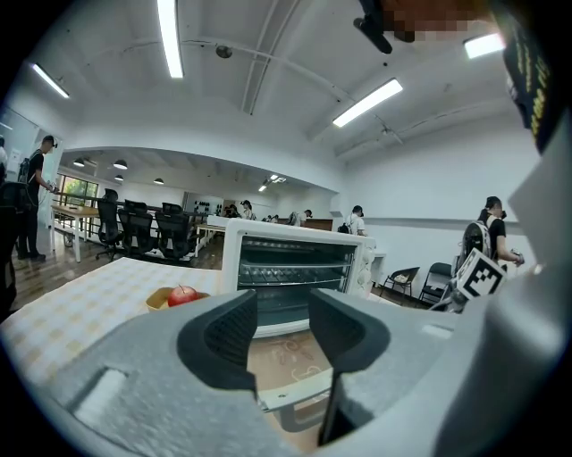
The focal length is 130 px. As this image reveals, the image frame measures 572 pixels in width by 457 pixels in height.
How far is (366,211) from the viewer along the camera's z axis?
286.0 cm

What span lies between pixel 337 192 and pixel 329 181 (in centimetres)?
38.4

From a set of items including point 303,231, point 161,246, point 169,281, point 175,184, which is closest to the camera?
point 303,231

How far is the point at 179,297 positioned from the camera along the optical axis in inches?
9.92

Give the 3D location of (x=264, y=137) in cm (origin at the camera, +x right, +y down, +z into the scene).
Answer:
(-45.3, -198.4, 263.9)

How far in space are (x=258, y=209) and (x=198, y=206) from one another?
218.5cm

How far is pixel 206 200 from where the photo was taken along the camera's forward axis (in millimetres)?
4344

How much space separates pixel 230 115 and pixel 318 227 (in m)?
4.055

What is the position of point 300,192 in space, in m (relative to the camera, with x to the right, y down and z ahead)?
(0.604, -1.367, 5.245)

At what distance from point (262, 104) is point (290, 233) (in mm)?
3188

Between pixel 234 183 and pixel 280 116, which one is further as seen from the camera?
pixel 234 183

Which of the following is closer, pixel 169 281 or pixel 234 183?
pixel 169 281

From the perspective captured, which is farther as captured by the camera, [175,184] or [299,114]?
[175,184]

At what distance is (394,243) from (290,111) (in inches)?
138.34

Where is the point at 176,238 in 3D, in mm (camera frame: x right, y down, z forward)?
(-1583, 178, 1642)

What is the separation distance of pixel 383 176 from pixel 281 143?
2419 millimetres

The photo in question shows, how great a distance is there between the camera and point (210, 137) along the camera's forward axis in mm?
2221

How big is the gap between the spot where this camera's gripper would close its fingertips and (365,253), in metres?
0.342

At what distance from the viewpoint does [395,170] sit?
7.286 feet

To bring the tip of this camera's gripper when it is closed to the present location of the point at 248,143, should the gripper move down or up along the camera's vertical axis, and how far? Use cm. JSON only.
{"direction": "up", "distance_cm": 181.9}

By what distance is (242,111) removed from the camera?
2.373m

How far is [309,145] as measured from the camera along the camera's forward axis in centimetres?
306.0

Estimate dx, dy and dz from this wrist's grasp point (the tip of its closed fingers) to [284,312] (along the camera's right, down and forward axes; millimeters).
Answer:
(-11, 192, 234)

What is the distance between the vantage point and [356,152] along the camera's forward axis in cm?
294.9

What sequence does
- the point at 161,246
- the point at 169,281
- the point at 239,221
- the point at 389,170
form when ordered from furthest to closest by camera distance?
the point at 389,170
the point at 161,246
the point at 169,281
the point at 239,221

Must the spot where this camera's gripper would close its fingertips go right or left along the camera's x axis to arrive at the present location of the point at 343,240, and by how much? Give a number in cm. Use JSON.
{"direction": "right", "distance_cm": 14.4}

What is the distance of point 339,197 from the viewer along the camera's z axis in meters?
3.465
